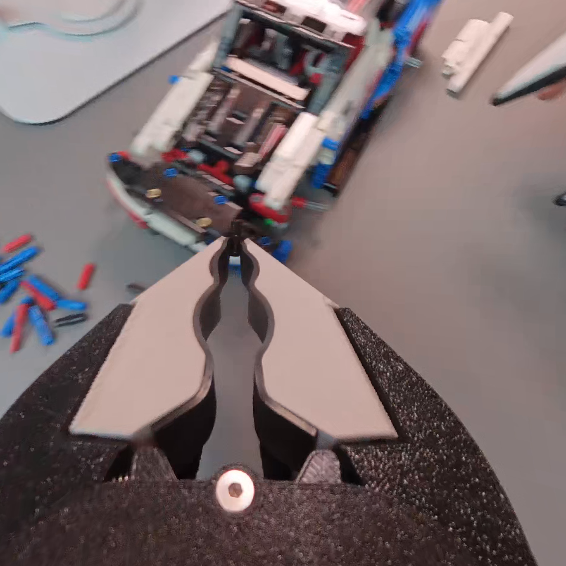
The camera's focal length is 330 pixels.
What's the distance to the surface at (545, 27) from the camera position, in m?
about 0.311 m
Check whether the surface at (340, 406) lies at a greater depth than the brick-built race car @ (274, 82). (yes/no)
no
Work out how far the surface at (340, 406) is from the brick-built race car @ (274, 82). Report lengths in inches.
about 7.0 in
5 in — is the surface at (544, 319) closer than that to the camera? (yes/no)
no
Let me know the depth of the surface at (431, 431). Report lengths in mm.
about 70 mm
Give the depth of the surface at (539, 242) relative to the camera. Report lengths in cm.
about 23.6 cm
